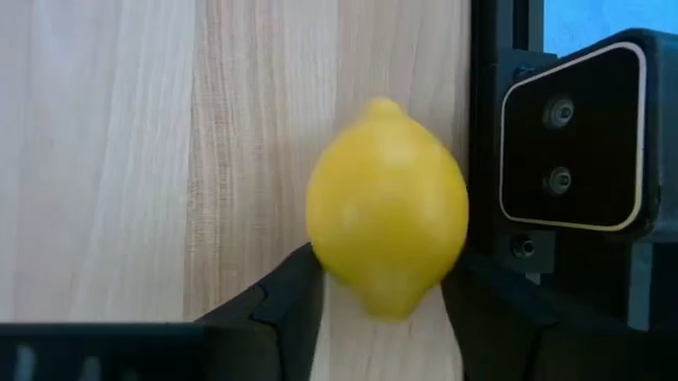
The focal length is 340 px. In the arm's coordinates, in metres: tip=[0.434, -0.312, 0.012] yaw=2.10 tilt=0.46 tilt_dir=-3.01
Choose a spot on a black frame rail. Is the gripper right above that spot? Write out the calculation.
Black frame rail: at (498, 127)
Spot straight below the gripper: (373, 253)
Offset right in the picture ≈ 0.040 m
Offset up in the picture ≈ 0.040 m
Picture right, in the arm's axes = (cos(yaw), sin(yaw)) = (cos(2.10), sin(2.10)) = (-0.505, 0.863)
Picture up, in the arm's axes = (-sin(yaw), cos(yaw)) = (-0.863, -0.505)
Move = offset right × picture right + offset up × picture up = 0.040 × (-0.505, 0.863) + 0.040 × (-0.863, -0.505) = (-0.055, 0.014) m
Target = tip + move = (0.434, -0.312) + (-0.055, 0.014) = (0.379, -0.298) m
Distance to move = √((-0.055)² + 0.014²) = 0.057 m
Lined up (within 0.02 m)? 0.057 ≥ 0.02, so no
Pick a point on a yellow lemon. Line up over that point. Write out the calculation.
Yellow lemon: at (388, 216)
Spot straight below the gripper: (373, 253)
Offset right in the picture ≈ -0.004 m
Offset up in the picture ≈ 0.011 m
Picture right, in the arm's axes = (cos(yaw), sin(yaw)) = (cos(2.10), sin(2.10)) = (-0.505, 0.863)
Picture up, in the arm's axes = (-sin(yaw), cos(yaw)) = (-0.863, -0.505)
Move = offset right × picture right + offset up × picture up = -0.004 × (-0.505, 0.863) + 0.011 × (-0.863, -0.505) = (-0.007, -0.009) m
Target = tip + move = (0.434, -0.312) + (-0.007, -0.009) = (0.427, -0.321) m
Distance to move = √((-0.007)² + (-0.009)²) = 0.011 m
Lined up before moving (within 0.02 m)? 0.011 < 0.02, so yes
